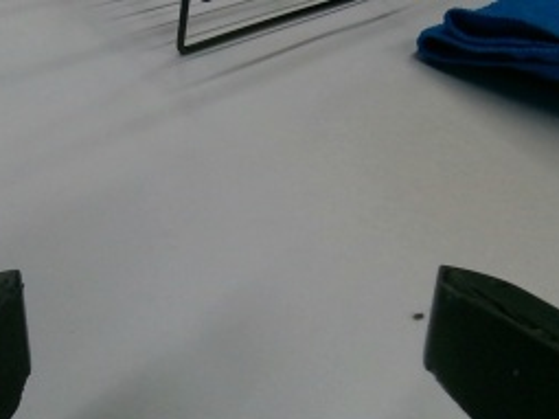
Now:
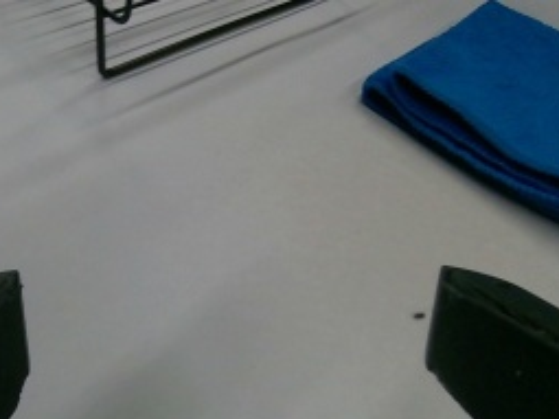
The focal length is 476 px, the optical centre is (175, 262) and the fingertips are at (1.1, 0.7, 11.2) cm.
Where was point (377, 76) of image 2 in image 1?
[433, 28]
